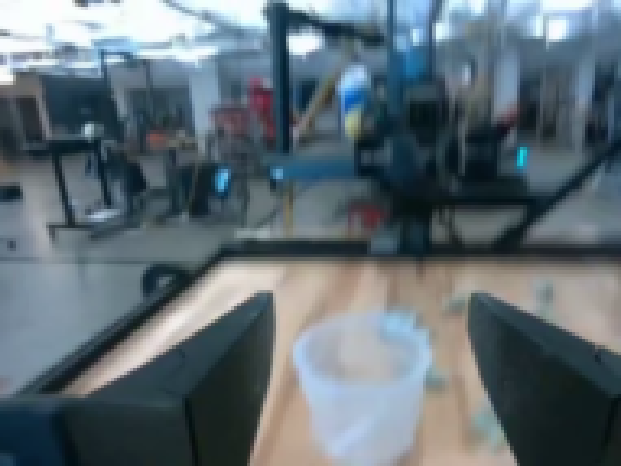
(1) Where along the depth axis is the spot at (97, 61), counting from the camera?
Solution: 360.9 cm.
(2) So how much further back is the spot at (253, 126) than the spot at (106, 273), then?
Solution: 103.1 cm.
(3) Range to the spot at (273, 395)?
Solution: 34.0 cm.
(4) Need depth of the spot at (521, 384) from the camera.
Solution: 7.8 cm.
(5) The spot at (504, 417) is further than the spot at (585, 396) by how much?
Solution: 2.4 cm.
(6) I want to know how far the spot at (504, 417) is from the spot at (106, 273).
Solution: 284.8 cm.
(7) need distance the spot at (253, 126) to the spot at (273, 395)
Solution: 350.4 cm.
